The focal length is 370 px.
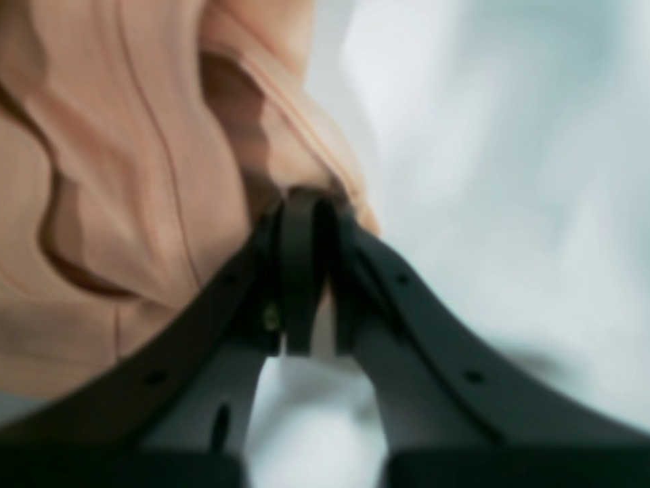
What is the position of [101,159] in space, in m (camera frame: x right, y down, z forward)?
(-0.070, -0.027, 0.115)

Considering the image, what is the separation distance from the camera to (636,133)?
0.105 meters

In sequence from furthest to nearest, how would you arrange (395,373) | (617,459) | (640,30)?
1. (640,30)
2. (395,373)
3. (617,459)

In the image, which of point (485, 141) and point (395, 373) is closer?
point (395, 373)

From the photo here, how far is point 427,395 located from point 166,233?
8.9 cm

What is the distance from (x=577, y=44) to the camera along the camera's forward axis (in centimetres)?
10.7

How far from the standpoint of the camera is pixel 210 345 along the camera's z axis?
65 millimetres

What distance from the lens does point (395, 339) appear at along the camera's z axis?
71 millimetres

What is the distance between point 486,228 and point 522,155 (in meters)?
0.024

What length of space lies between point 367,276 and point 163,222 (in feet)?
0.224

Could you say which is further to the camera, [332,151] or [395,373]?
[332,151]

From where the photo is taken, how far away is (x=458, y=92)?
115mm

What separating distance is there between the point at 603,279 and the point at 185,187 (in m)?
0.128

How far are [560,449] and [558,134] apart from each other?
0.323ft

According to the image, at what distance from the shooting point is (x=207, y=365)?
0.061 meters

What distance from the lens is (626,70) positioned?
105 millimetres

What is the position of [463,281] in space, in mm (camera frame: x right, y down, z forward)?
(44, 12, 118)

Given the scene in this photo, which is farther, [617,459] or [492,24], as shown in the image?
[492,24]

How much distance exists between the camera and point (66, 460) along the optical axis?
0.123 ft

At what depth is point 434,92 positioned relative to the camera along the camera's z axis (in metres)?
0.116

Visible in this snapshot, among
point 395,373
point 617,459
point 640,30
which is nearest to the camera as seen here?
point 617,459

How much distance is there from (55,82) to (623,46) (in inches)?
6.64

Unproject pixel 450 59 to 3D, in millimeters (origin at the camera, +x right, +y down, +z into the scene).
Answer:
(38, -56, 114)
